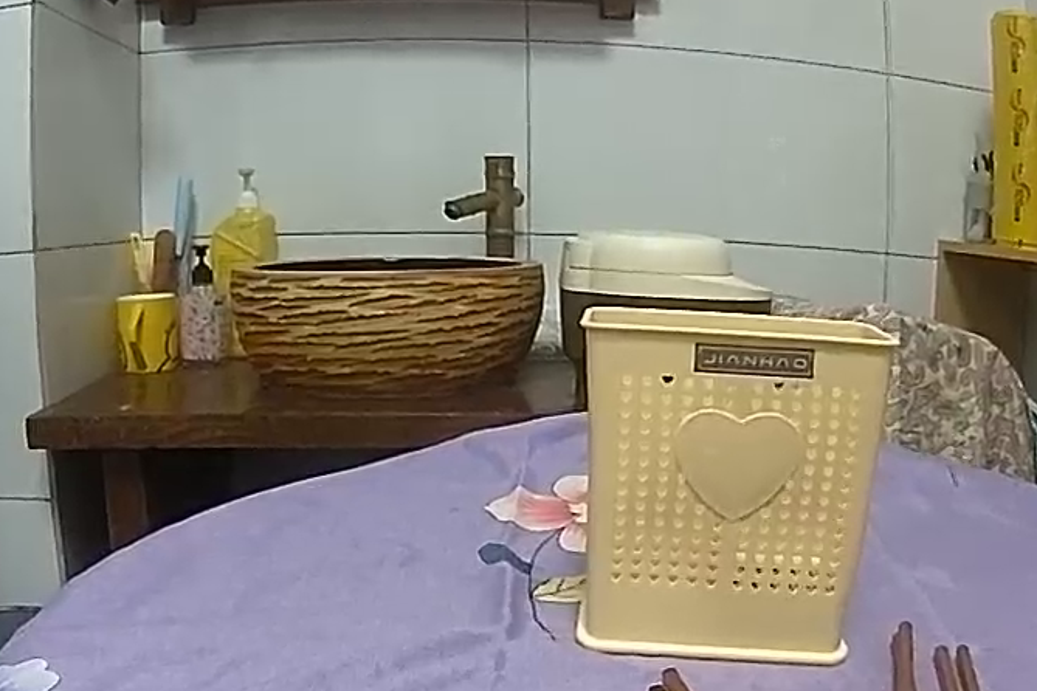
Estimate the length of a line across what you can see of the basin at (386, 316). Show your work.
Actual size ≈ 14.2 cm
Edges: (386, 259), (389, 391)
Size in the image = √((389 − 386)² + (391 − 259)²) = 132 px
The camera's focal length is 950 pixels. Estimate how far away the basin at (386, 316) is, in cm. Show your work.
Distance from the camera = focal length × actual size ÷ size in the image = 950 × 14.2 ÷ 132 = 102.2 cm
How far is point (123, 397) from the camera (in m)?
1.094
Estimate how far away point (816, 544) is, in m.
0.397
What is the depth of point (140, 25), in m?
1.325
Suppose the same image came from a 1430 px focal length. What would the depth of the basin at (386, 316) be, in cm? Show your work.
Distance from the camera = focal length × actual size ÷ size in the image = 1430 × 14.2 ÷ 132 = 153.8 cm
